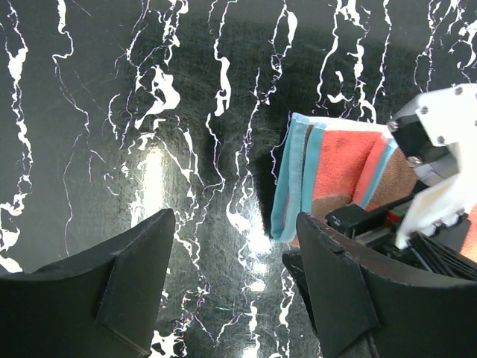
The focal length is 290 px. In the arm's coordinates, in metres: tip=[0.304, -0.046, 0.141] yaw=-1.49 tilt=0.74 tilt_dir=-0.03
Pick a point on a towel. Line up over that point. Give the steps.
Towel: at (340, 162)
Going straight down, the gripper lands at: (222, 184)
Gap right in the image ~ 0.109 m
Gap up in the image ~ 0.023 m
Image right, in the arm's axes = (cos(yaw), sin(yaw)) = (cos(-1.49), sin(-1.49)) = (0.081, -0.997)
Image up, in the arm's axes = (-sin(yaw), cos(yaw)) = (0.997, 0.081)
Move = gap right * image right + gap up * image up = 0.109 * (0.081, -0.997) + 0.023 * (0.997, 0.081) = (0.032, -0.107) m
Goal = tip + move = (0.304, -0.046) + (0.032, -0.107) = (0.336, -0.153) m
Distance to move = sqrt(0.032**2 + (-0.107)**2) = 0.112 m
Lined up before moving (within 0.02 m)? 0.112 >= 0.02, so no
